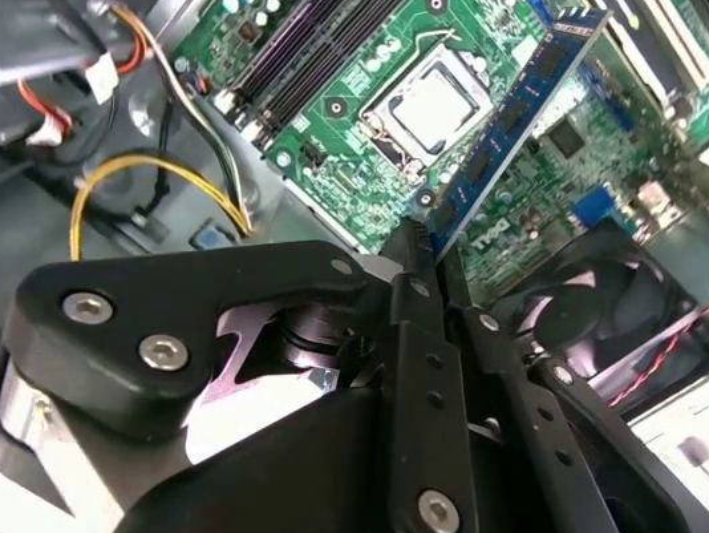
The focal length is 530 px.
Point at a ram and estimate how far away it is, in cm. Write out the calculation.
Pixel: (517, 114)
Edge pixels: (433, 240), (587, 9)
Span in pixels = sqrt((587 - 433)^2 + (240 - 9)^2) = 278 px
Real span ≈ 7.6 cm
Depth = focal length * real span / span in pixels = 530 * 7.6 / 278 = 14.5 cm
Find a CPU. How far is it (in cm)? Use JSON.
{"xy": [426, 108], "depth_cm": 28.8}
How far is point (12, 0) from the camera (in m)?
0.203
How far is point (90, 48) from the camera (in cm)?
21.8
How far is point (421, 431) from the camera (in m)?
0.077
